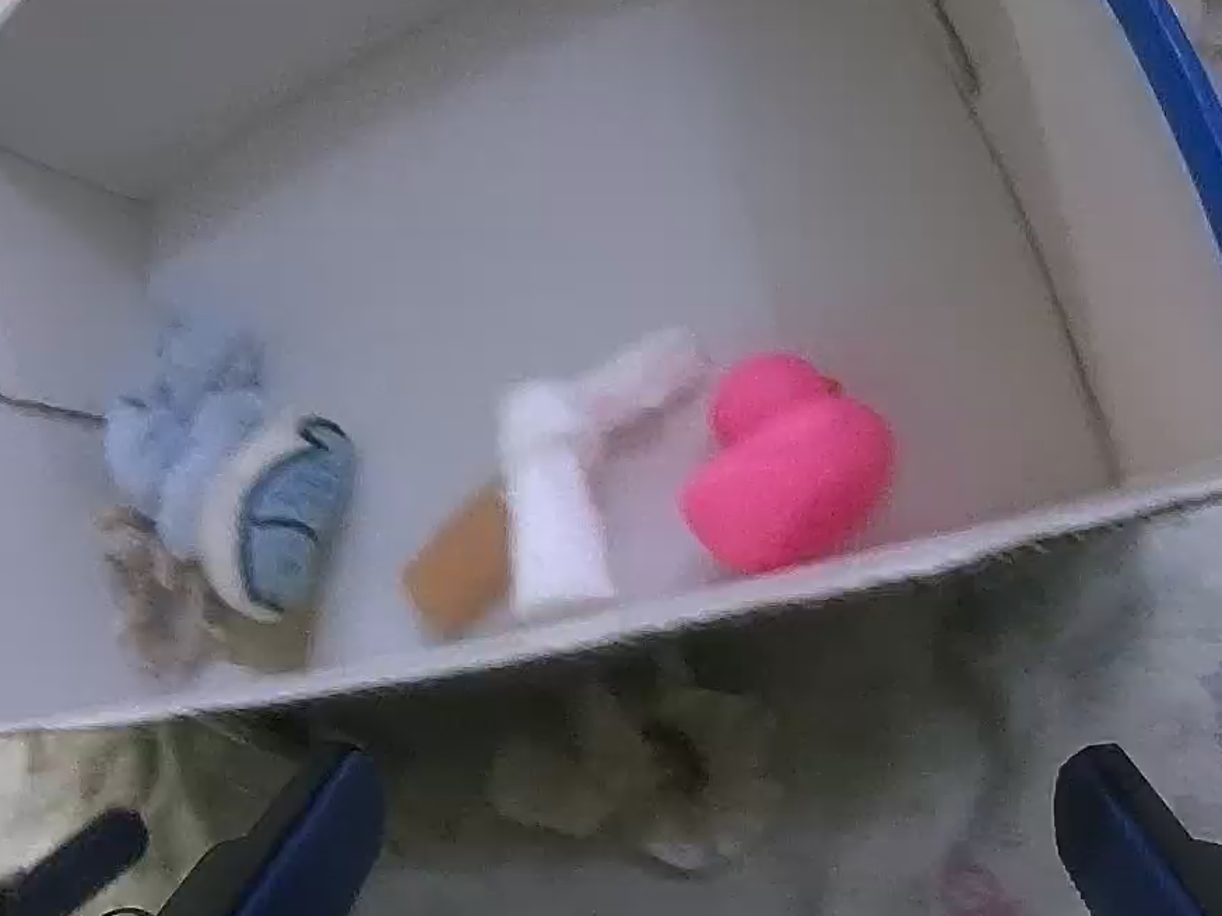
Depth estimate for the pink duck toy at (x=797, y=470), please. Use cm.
about 17.3cm

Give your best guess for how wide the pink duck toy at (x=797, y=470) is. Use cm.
about 4.3cm

